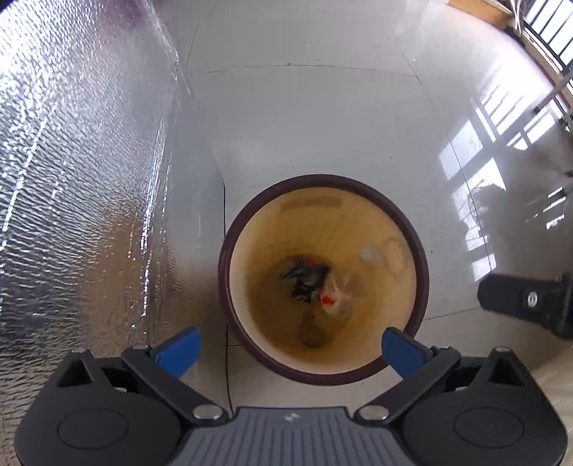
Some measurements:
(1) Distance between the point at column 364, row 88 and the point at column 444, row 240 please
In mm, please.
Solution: A string stretched from the point at column 364, row 88 to the point at column 444, row 240 would measure 499mm.
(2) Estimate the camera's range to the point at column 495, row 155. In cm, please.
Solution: The distance from the camera to the point at column 495, row 155 is 71.4cm.
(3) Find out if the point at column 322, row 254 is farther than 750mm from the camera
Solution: No.
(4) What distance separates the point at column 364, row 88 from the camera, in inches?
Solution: In camera coordinates, the point at column 364, row 88 has a depth of 29.6in.
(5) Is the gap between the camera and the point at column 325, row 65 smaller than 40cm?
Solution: No.
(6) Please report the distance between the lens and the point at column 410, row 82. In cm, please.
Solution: The range from the camera to the point at column 410, row 82 is 78.5cm.
